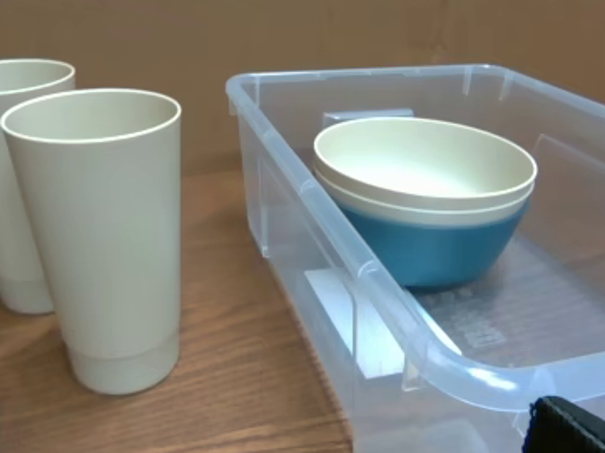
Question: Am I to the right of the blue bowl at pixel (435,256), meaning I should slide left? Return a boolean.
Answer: False

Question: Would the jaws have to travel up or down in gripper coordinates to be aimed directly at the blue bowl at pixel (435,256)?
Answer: Down.

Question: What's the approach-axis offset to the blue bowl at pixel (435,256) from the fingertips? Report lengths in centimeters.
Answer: Roughly 26.1 cm.

